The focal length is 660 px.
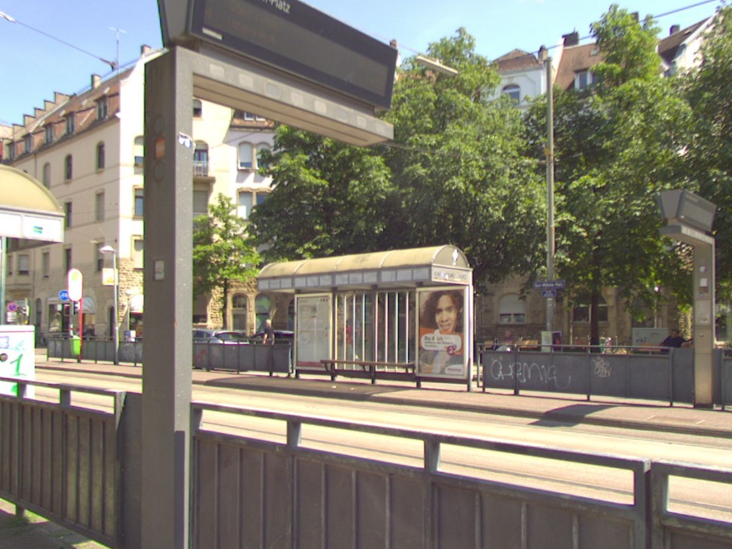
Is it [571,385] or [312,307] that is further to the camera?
[312,307]

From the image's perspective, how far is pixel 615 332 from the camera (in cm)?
4014

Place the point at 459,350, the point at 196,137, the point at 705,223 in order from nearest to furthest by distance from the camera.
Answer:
the point at 196,137, the point at 705,223, the point at 459,350

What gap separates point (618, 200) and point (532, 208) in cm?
433

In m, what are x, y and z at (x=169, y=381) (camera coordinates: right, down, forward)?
(-5.18, 2.75, 17.14)

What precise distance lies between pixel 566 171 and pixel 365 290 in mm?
14439

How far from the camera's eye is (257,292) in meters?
45.7

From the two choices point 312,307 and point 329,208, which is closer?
point 312,307

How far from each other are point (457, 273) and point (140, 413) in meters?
6.46

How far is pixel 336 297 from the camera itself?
52.7 feet

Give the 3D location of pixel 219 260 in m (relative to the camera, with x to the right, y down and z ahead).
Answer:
(-8.99, -0.82, 40.23)

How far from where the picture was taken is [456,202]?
22.8m

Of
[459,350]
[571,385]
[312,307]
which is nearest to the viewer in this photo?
[571,385]

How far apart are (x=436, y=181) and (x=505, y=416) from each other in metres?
13.5

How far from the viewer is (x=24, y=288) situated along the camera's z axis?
52.5m

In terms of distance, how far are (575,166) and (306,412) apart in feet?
61.4

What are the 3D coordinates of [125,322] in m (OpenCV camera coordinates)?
(-15.99, 3.11, 43.48)

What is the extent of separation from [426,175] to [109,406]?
664 inches

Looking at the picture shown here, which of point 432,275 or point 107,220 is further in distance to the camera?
point 107,220

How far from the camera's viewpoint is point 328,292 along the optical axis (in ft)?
52.2

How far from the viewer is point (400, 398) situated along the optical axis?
12.2 meters

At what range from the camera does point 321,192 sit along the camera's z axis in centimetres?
3174

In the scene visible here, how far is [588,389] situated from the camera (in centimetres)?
1172
